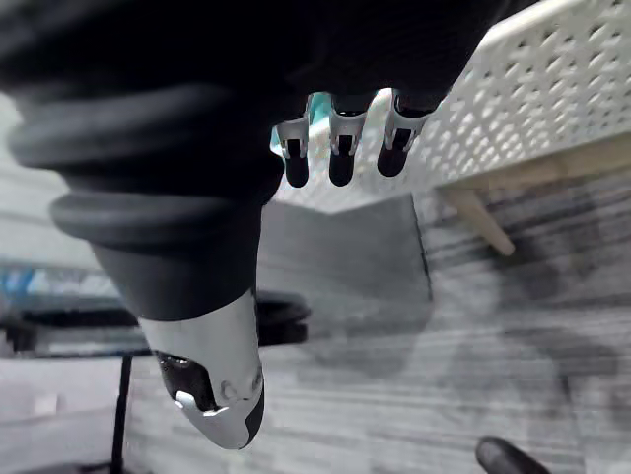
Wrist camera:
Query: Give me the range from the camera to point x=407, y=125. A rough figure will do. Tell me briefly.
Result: Point x=407, y=125 has a depth from the camera of 12 centimeters.
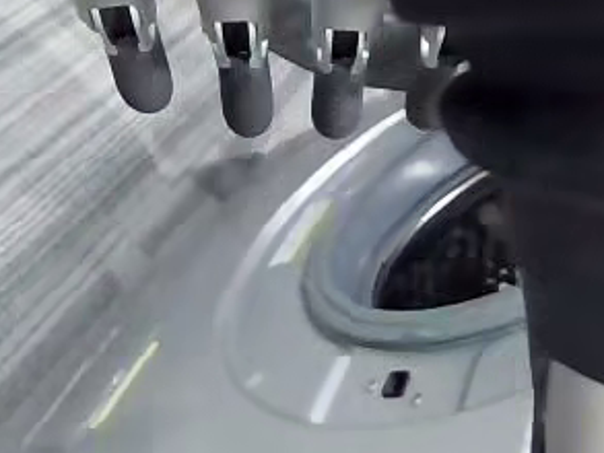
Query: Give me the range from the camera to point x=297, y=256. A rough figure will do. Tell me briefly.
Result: Point x=297, y=256 has a depth from the camera of 55 centimeters.
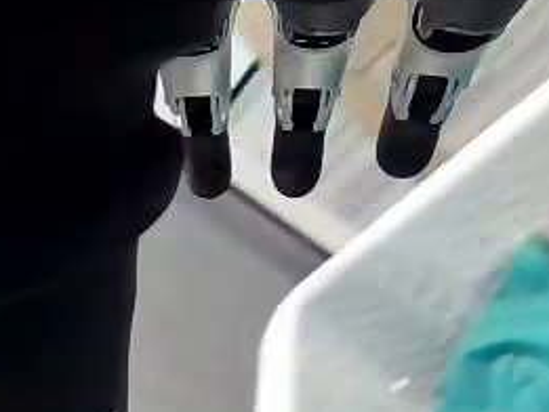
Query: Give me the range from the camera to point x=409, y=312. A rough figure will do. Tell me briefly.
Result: Point x=409, y=312 has a depth from the camera of 31 centimeters.
